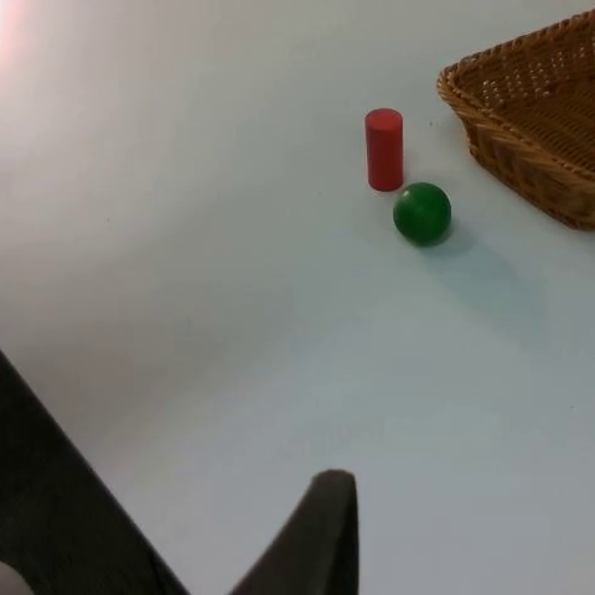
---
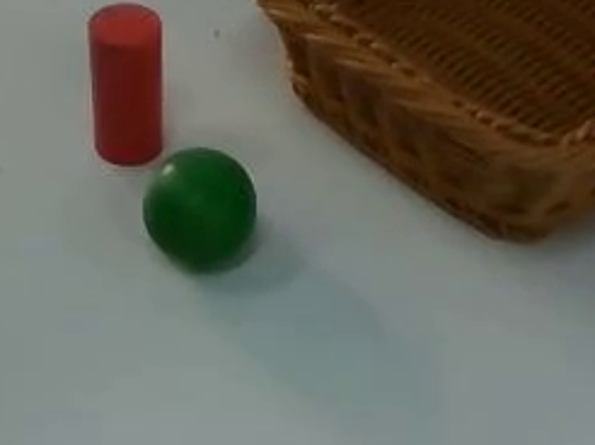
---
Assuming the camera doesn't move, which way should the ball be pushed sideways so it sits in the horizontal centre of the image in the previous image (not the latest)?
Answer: left
